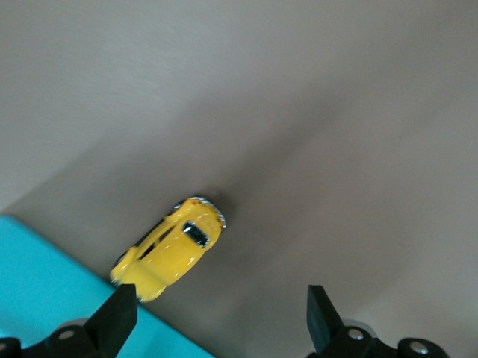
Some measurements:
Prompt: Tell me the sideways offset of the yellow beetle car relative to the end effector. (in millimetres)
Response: left by 51

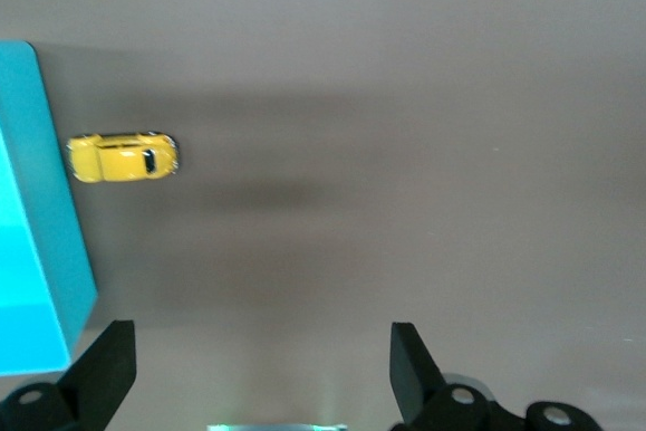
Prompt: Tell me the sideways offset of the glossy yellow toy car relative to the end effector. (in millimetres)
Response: left by 165

